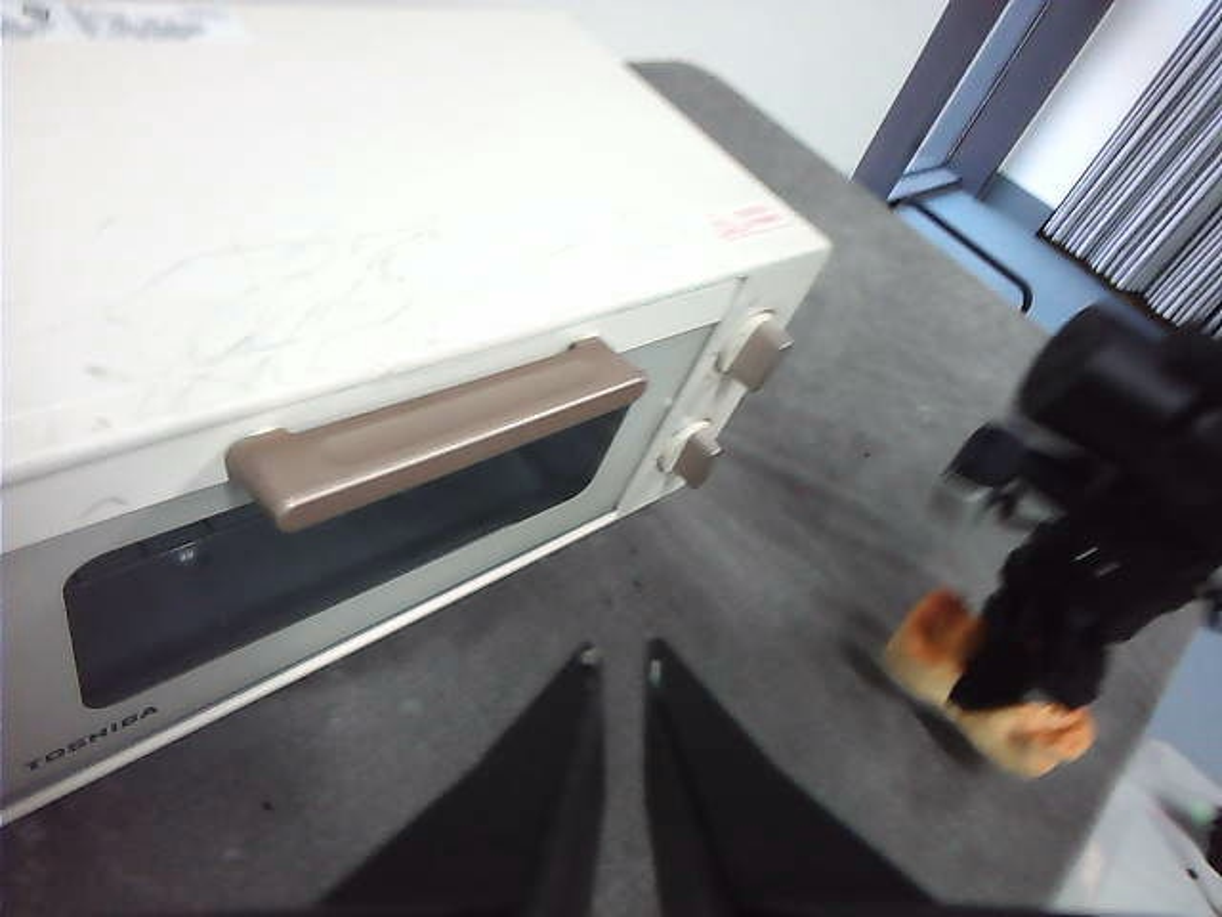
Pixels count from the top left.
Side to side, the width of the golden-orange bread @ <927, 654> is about 37 mm.
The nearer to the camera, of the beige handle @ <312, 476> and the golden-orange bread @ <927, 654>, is the beige handle.
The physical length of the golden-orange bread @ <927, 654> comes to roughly 58 mm.
